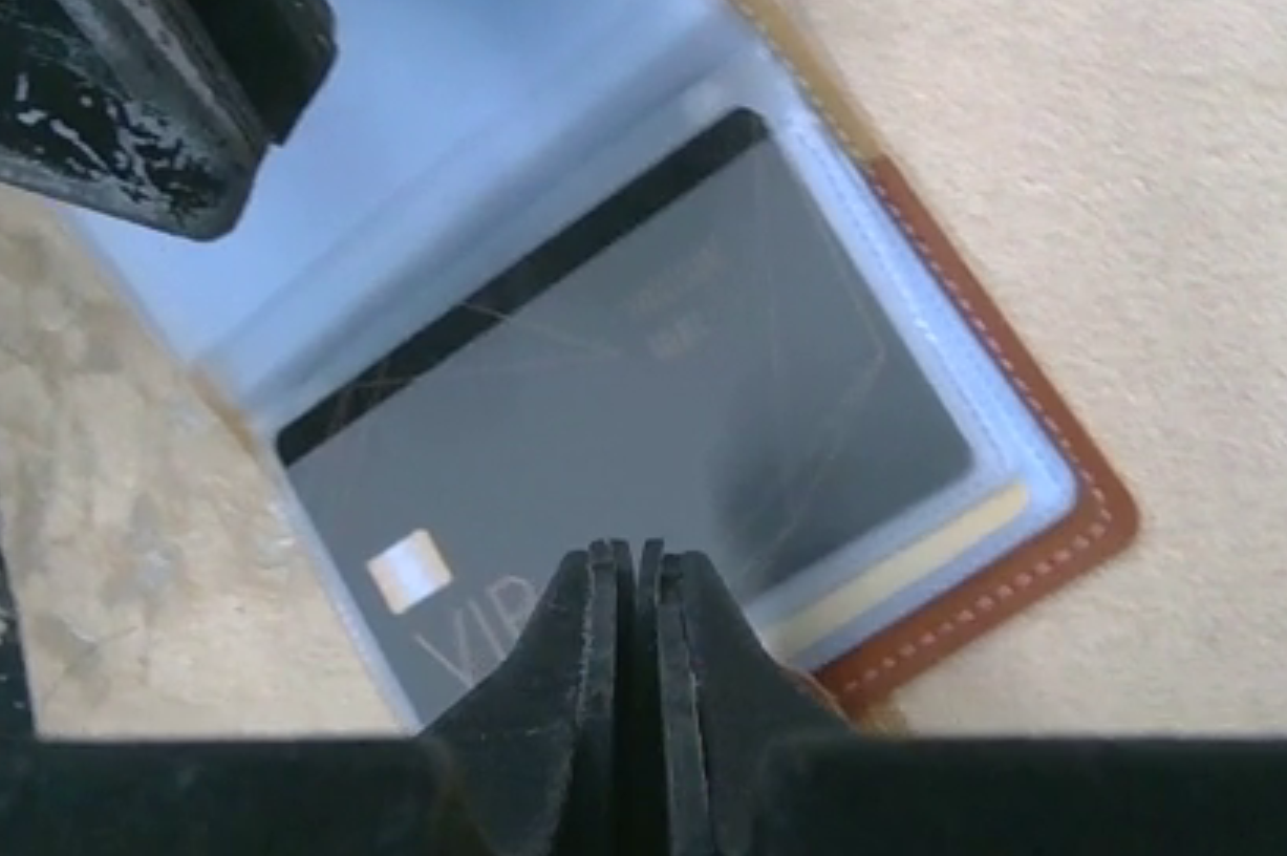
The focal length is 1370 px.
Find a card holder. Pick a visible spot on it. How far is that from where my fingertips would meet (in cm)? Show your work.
Where the fingertips would meet: pixel (643, 519), depth ≈ 14.8 cm
Card holder: pixel (564, 36), depth ≈ 17.7 cm
Forward = object depth - fingertip depth = 17.7 - 14.8 = 2.9 cm
Right of the fingertips ≈ -1.0 cm
Down from the fingertips ≈ -5.7 cm
Distance = sqrt(forward^2 + right^2 + down^2) = sqrt(2.9^2 + (-1.0)^2 + (-5.7)^2) = 6.5 cm
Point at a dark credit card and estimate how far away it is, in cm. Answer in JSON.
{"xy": [668, 385], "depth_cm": 17.8}
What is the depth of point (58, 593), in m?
0.225
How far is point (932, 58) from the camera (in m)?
0.177
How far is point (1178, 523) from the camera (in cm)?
17.0
